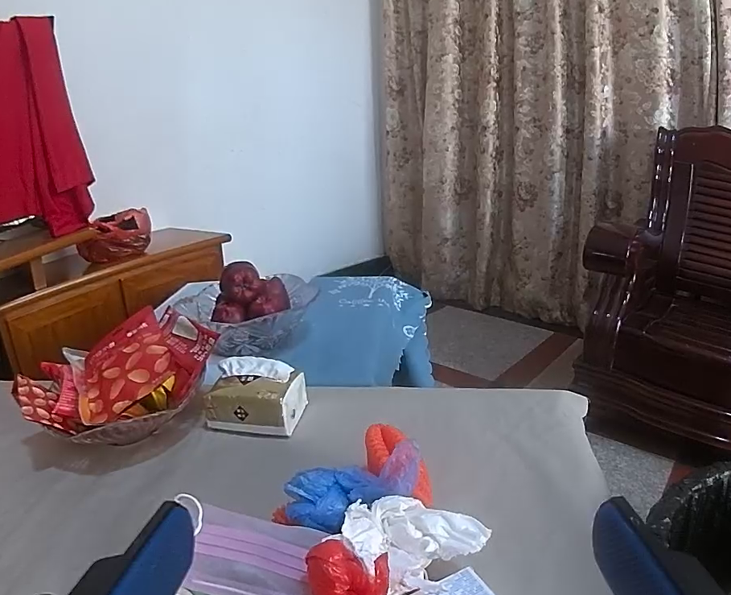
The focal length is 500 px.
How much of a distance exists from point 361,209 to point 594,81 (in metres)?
1.429

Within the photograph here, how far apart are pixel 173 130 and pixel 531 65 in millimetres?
1539

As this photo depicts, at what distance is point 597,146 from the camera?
6.006ft

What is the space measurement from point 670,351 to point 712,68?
1246 millimetres

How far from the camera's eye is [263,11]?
1.987m

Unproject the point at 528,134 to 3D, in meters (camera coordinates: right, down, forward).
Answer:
(0.713, -0.744, 2.046)

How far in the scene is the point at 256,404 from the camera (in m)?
0.584

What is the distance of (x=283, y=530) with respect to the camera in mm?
364

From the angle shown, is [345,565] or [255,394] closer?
[345,565]

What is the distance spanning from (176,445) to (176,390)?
75 millimetres

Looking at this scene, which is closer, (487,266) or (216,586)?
(216,586)

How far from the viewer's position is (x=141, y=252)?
4.689 ft

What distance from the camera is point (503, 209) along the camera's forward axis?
2.269m

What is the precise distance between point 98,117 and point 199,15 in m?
0.618

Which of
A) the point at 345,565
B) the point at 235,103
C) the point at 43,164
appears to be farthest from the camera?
the point at 235,103

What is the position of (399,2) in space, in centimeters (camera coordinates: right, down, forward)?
(15.6, -161.9, 234.1)

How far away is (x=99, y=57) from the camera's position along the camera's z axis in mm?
1497

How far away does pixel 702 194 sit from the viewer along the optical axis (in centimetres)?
148.1

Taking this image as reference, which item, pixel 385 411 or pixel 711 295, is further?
pixel 711 295

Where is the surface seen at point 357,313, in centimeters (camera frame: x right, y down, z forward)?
(-1.6, 3.3, 100.6)

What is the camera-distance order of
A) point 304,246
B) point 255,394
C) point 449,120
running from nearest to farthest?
1. point 255,394
2. point 449,120
3. point 304,246

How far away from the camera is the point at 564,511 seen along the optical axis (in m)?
0.427

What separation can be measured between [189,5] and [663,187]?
1997 mm
